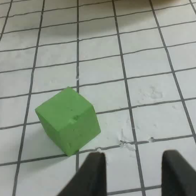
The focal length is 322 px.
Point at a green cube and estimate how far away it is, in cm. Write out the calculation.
Location: (67, 121)
Opposite edges: (53, 96), (86, 144)
Apparent span = sqrt((86 - 53)^2 + (144 - 96)^2) = 58 px
Physical span: about 4.7 cm
Distance = focal length * physical span / apparent span = 322 * 4.7 / 58 = 26.1 cm
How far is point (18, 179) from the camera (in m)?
0.251
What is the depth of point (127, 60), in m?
0.339
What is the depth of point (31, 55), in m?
0.367
